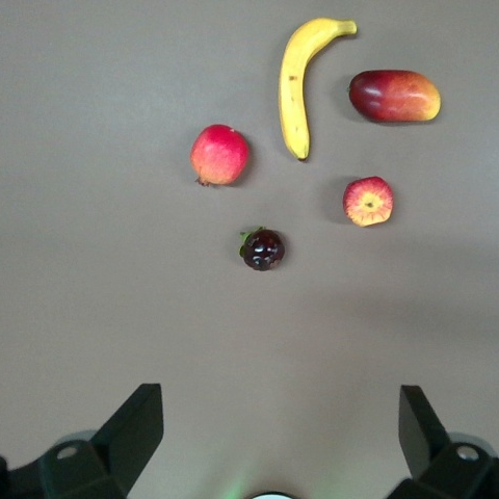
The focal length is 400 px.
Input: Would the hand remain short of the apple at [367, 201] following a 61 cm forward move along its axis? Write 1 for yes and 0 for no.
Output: 0
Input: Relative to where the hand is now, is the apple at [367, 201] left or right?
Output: Right.
